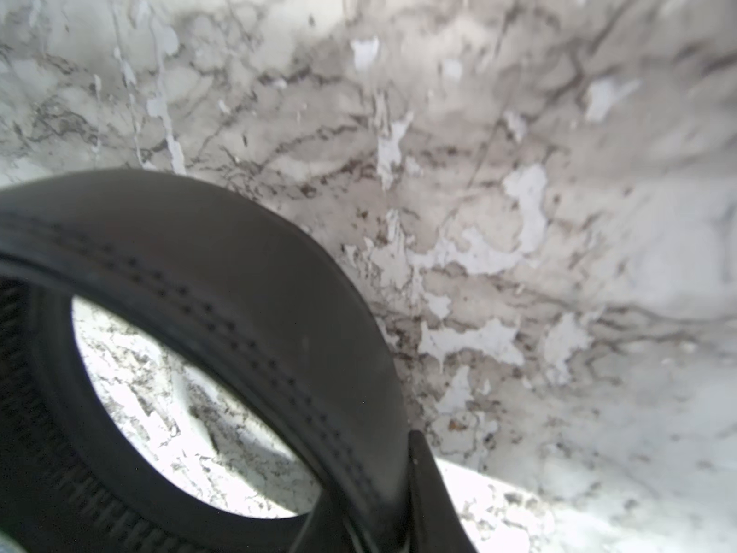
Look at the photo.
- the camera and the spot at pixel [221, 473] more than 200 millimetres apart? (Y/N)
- N
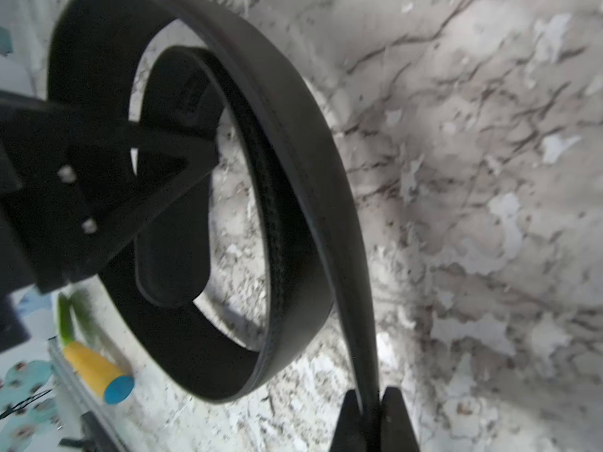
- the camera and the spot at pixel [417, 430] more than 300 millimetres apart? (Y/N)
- N
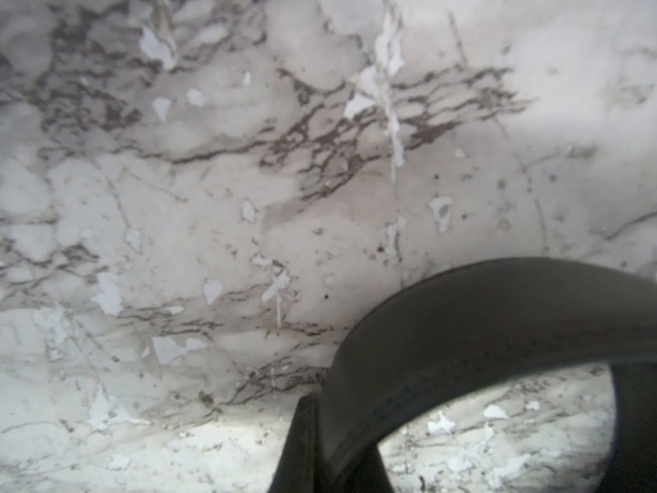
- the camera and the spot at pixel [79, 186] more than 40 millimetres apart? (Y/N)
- Y
